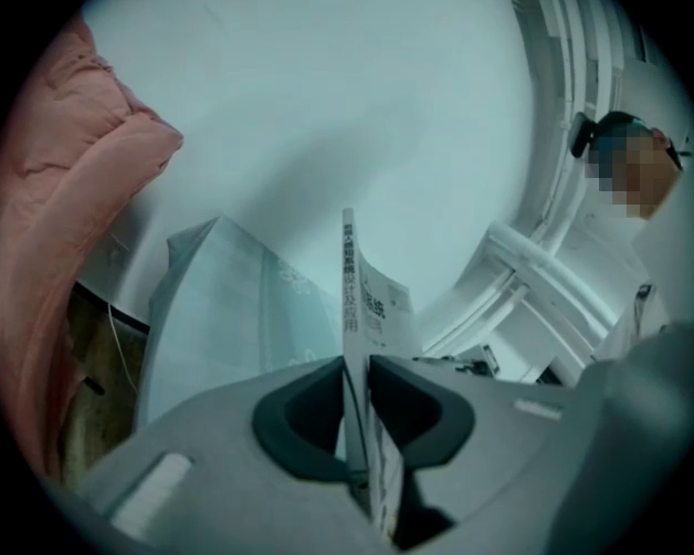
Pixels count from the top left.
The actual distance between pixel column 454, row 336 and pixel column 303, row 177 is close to 1.45 m.
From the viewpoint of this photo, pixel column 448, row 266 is 1.15 m away.
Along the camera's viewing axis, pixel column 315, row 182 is 0.50 m out.
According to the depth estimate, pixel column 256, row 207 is 0.46 m from the camera.
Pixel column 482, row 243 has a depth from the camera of 1.14 m.
